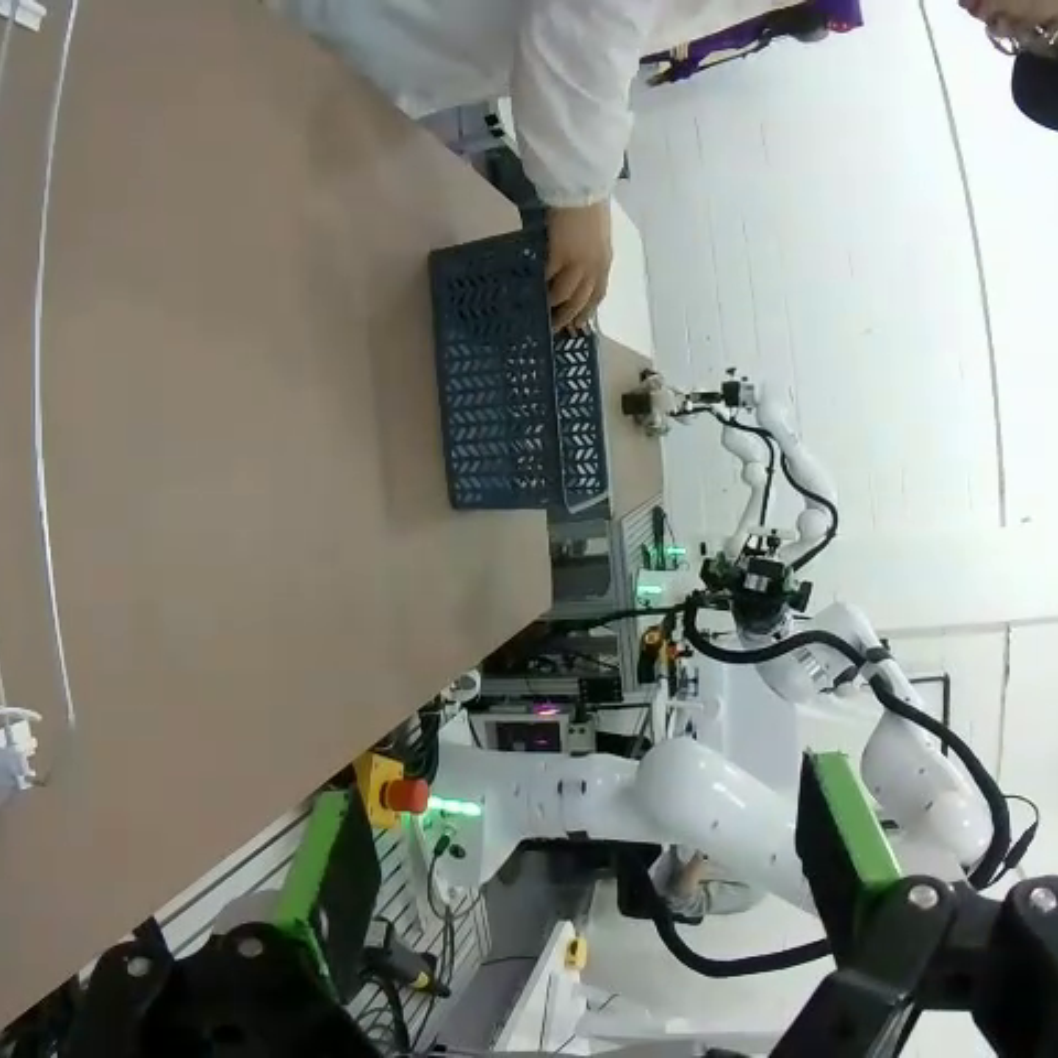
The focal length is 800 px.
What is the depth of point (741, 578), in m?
1.081
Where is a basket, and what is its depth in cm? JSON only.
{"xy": [519, 386], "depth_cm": 77.3}
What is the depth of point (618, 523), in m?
2.604
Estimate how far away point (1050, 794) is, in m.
3.789
